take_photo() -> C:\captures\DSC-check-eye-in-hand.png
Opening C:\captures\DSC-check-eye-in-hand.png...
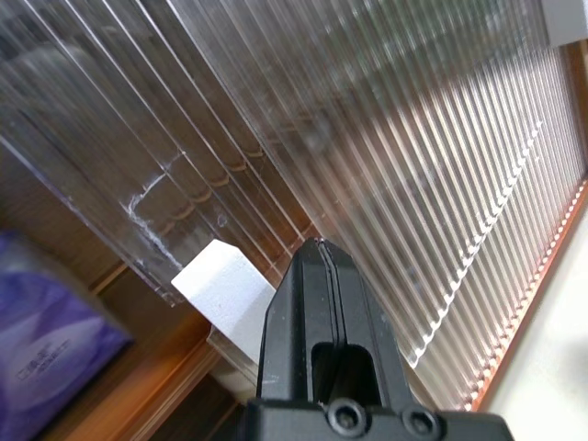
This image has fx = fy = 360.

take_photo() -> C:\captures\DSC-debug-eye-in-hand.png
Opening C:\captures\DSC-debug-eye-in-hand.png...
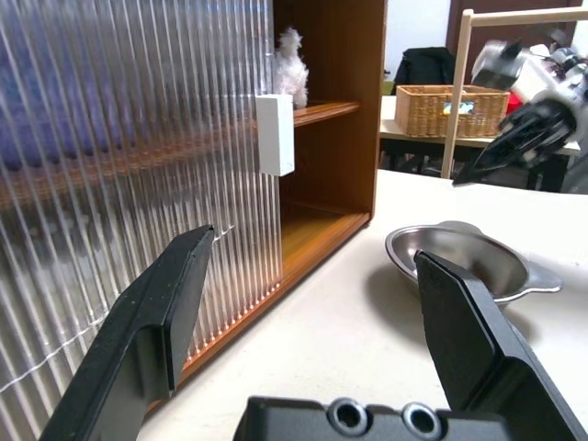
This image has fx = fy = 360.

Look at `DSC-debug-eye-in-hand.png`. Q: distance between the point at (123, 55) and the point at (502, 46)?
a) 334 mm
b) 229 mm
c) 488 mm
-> a
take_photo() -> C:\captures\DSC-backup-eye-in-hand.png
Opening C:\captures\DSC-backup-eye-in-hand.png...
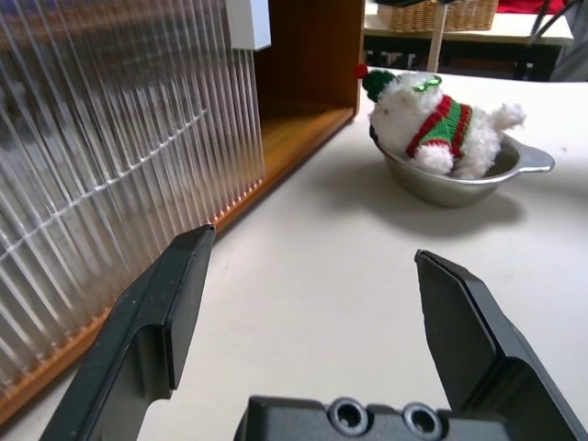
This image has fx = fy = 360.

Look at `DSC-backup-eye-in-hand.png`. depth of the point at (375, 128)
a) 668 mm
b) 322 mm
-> b
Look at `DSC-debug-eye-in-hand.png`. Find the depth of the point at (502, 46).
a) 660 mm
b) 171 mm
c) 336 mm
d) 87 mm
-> c
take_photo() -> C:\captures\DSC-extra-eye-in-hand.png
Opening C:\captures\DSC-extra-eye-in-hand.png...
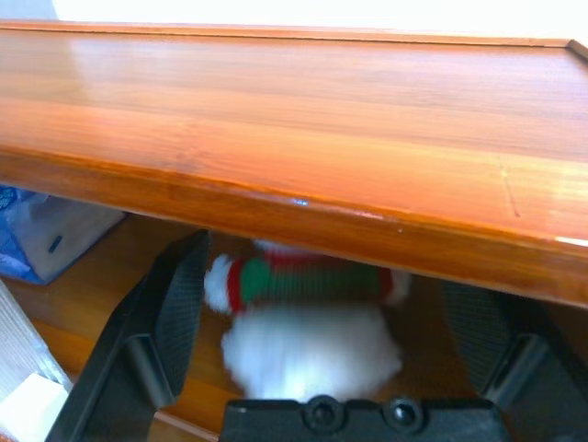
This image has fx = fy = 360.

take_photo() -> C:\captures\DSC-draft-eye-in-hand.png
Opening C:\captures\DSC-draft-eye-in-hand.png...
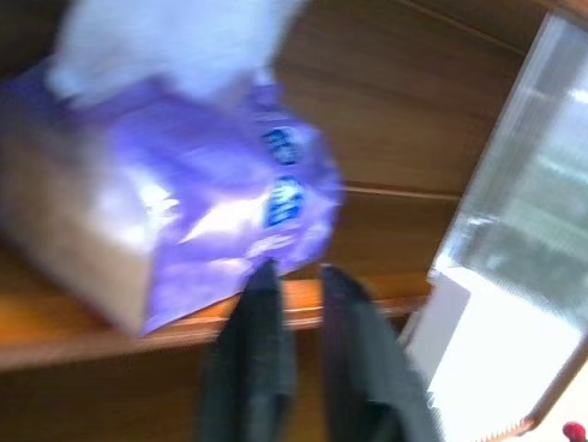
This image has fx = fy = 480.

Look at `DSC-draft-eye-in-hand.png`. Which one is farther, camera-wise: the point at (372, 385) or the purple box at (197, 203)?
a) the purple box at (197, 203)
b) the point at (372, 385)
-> a
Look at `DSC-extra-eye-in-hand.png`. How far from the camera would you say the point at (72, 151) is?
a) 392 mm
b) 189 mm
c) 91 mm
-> c
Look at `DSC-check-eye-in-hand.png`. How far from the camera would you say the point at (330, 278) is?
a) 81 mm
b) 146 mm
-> a
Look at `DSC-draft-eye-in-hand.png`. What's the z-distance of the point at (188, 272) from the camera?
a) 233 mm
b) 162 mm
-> b
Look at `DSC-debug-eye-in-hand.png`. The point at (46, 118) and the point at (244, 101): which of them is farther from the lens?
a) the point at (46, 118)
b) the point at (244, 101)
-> b
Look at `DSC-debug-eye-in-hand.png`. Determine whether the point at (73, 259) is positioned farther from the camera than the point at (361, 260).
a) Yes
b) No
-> b
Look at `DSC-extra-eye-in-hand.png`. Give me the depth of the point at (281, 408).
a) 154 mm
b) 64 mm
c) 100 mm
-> b
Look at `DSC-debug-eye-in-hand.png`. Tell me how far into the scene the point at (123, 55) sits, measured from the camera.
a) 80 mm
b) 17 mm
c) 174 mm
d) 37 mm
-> c
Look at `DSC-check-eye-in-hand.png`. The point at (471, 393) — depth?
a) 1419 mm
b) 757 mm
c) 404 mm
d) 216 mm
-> d
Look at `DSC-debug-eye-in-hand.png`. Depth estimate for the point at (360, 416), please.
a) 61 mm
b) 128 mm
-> a
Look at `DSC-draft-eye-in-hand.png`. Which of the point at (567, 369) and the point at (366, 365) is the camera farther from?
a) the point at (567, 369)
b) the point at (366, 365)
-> a
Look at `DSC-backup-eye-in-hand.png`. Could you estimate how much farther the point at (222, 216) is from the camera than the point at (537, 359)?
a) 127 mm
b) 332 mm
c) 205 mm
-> c
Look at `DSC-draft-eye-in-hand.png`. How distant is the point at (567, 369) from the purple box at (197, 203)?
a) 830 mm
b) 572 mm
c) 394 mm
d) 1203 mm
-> c
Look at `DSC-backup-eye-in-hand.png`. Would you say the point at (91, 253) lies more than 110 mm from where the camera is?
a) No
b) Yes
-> b
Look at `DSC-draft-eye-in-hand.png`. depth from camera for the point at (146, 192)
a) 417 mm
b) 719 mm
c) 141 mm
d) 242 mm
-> c
